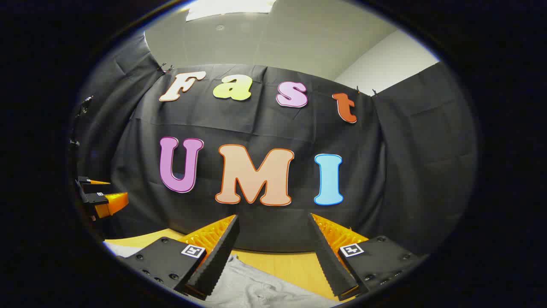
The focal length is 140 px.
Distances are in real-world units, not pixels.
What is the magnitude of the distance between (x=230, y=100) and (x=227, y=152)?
0.359m

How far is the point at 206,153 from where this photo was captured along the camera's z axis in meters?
0.607

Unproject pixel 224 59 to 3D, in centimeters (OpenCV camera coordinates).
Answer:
(-90.4, -203.1, 175.6)

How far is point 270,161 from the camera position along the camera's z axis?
63.7 centimetres

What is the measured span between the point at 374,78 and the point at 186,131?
88.12 inches

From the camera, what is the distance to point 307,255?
514 mm

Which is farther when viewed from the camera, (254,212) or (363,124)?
(363,124)

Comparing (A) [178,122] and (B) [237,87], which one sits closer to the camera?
(A) [178,122]

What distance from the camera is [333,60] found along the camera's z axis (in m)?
1.850

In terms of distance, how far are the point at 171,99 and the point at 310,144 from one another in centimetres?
88.1

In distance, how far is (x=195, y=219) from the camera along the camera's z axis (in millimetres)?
552

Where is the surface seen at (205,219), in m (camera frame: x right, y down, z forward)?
(-0.341, 0.352, 0.557)

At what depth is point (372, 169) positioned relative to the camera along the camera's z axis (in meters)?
0.687

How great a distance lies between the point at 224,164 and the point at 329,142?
1.860 ft

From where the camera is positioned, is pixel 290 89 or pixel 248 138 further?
pixel 290 89

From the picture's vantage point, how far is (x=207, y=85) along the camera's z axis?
2.190ft

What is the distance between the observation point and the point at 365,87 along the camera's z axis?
1.369 metres

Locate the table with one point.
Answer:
[290, 262]
